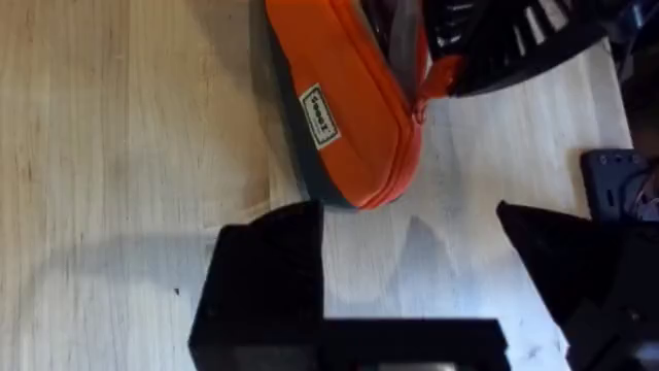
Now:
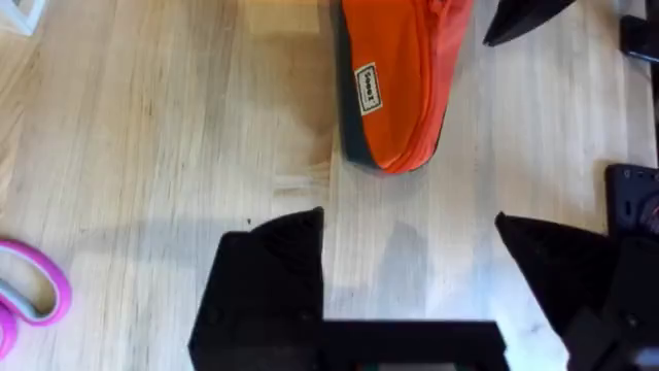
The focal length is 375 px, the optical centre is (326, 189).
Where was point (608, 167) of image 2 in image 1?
[582, 154]
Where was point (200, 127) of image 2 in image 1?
[98, 184]
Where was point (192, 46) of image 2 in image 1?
[76, 86]
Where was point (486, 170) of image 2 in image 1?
[452, 180]
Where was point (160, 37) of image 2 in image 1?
[32, 80]
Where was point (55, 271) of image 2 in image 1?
out of view
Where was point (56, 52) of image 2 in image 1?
out of view
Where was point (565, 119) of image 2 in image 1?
[529, 108]
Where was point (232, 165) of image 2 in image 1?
[146, 225]
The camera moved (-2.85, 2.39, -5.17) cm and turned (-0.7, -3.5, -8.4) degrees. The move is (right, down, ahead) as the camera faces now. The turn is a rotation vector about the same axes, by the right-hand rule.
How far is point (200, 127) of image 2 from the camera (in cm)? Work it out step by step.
Match in image 1: (98, 184)
Lens distortion: small
With the camera's turn undone = (98, 184) rotated by (0.7, 3.5, 8.4) degrees = (131, 149)
Parallax in x = 131 - 200 = -69 px
Pixels from centre = 131 - 326 = -195 px
Depth = (focal length · move right - pixels from centre · move ahead) / parallax = (375 · (-2.85) - (-195) · (-5.17)) / (-69) = (-1068.75 - 1008.15) / (-69) = -2076.9 / (-69) = 30.1 cm
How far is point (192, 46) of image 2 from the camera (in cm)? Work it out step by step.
Match in image 1: (76, 86)
Lens distortion: small
With the camera's turn undone = (76, 86) rotated by (0.7, 3.5, 8.4) degrees = (124, 52)
Parallax in x = 124 - 192 = -68 px
Pixels from centre = 124 - 326 = -202 px
Depth = (focal length · move right - pixels from centre · move ahead) / parallax = (375 · (-2.85) - (-202) · (-5.17)) / (-68) = (-1068.75 - 1044.34) / (-68) = -2113.09 / (-68) = 31.1 cm
